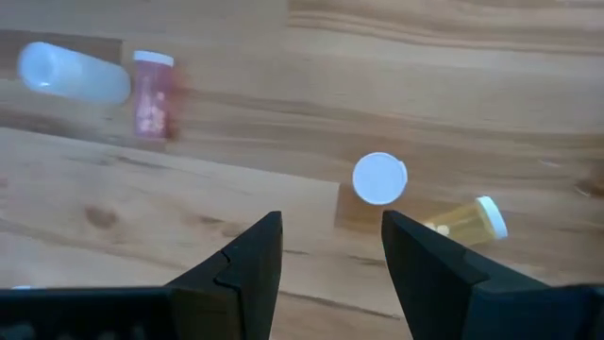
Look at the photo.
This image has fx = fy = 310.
Question: i wonder if the white bottle seen at x=61, y=72 is wider than 0.01 meters
(Y/N)
Answer: Y

Question: How far away does the white cap seen at x=143, y=56 sit from the point where this was shot, in meters?
Answer: It's about 0.223 meters away.

Question: How far back from the lens is the white bottle seen at x=61, y=72, in meters?
Answer: Maybe 0.197 meters.

